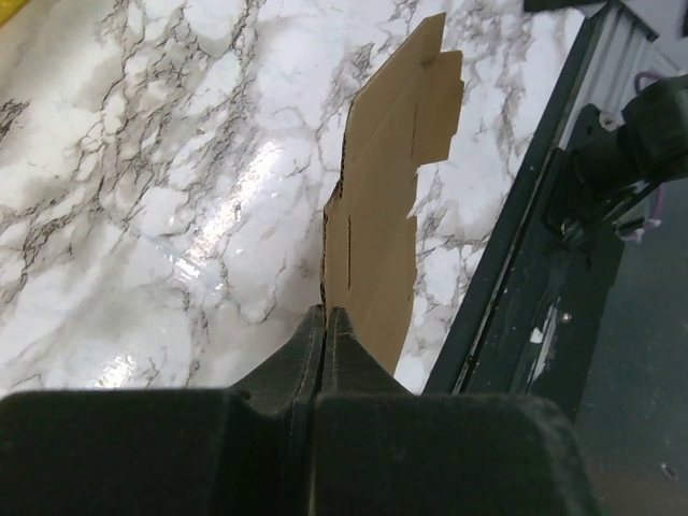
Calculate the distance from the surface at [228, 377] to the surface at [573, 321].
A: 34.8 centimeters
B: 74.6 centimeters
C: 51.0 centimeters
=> A
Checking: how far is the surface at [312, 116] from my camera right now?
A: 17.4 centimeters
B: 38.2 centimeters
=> B
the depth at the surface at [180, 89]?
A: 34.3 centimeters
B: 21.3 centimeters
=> A
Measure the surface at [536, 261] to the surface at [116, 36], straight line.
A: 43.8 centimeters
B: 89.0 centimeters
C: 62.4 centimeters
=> A
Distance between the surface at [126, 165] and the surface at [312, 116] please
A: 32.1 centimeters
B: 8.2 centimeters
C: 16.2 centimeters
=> C
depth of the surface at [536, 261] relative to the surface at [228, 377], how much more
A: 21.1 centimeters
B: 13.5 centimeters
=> B
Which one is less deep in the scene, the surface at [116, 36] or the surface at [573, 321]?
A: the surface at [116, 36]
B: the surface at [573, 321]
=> A
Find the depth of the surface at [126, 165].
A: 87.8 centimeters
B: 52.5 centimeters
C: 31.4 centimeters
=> C
